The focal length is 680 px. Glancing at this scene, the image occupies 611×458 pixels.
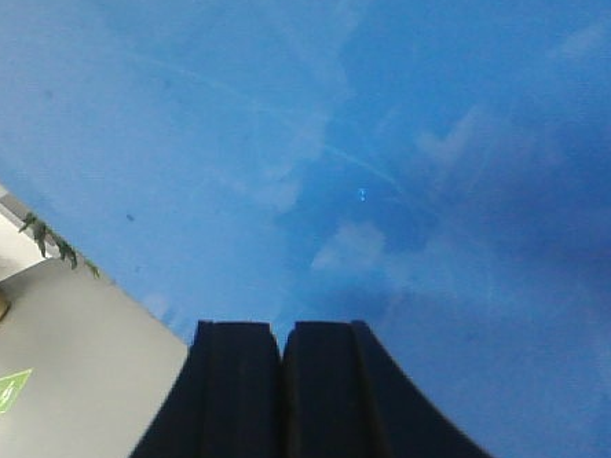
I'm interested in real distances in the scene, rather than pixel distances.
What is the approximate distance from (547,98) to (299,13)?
0.047 m

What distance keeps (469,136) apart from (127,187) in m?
0.091

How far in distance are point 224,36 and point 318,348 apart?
65mm

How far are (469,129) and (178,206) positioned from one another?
0.080 metres

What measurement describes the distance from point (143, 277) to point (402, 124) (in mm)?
103

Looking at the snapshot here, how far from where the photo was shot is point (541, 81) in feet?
0.391

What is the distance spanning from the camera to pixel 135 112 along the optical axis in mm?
156

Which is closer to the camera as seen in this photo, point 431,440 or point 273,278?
point 431,440

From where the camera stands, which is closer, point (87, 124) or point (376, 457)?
point (376, 457)

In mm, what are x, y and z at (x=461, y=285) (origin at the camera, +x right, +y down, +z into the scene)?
(36, 13, 160)

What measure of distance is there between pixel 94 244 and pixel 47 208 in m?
0.017

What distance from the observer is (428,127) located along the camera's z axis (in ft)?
0.435

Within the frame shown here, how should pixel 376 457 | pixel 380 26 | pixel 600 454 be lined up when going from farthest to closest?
pixel 600 454 → pixel 380 26 → pixel 376 457

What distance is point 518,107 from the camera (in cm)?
12.4

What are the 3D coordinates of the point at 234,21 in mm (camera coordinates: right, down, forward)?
(-14, -40, 129)

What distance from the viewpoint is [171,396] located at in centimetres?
9.9

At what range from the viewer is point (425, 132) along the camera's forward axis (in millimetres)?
134

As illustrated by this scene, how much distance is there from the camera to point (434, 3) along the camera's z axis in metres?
0.115

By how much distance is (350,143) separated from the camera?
5.56 inches

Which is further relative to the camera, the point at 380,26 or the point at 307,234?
the point at 307,234

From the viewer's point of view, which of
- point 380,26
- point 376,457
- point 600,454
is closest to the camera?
point 376,457

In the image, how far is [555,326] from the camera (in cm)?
15.9

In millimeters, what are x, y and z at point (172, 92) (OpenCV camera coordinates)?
(-29, -30, 147)
